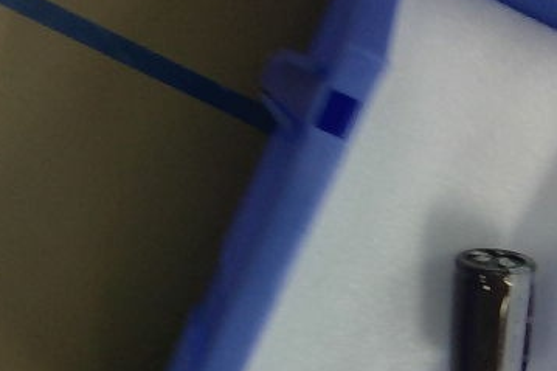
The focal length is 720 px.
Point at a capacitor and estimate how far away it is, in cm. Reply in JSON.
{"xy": [492, 278], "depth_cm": 30.7}
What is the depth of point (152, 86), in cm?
29.8
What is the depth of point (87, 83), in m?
0.297
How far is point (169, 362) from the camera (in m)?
0.335
